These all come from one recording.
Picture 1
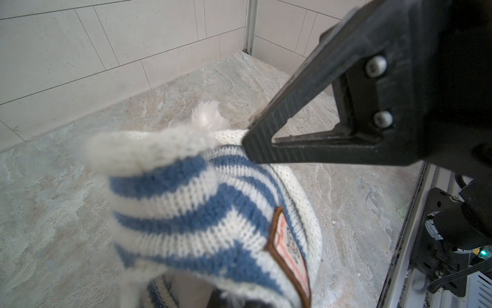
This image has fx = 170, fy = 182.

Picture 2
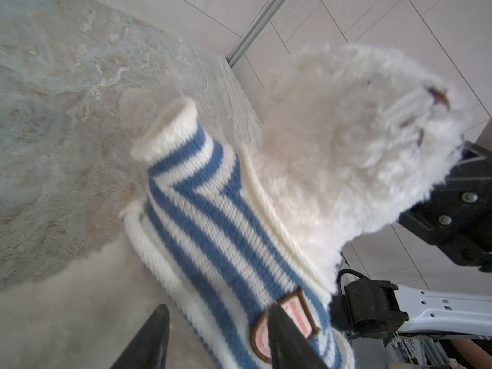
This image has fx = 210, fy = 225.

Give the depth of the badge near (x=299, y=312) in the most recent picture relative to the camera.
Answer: 0.105 meters
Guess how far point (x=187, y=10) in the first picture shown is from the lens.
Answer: 0.529 meters
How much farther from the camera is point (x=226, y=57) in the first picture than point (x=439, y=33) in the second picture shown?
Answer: 0.145 meters
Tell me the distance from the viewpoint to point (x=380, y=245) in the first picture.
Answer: 0.317 meters
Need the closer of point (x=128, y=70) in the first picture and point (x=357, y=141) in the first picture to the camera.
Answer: point (x=357, y=141) in the first picture
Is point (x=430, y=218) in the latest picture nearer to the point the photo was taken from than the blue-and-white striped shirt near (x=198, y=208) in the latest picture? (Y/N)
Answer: N
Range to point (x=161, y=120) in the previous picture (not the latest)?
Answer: 0.467 meters
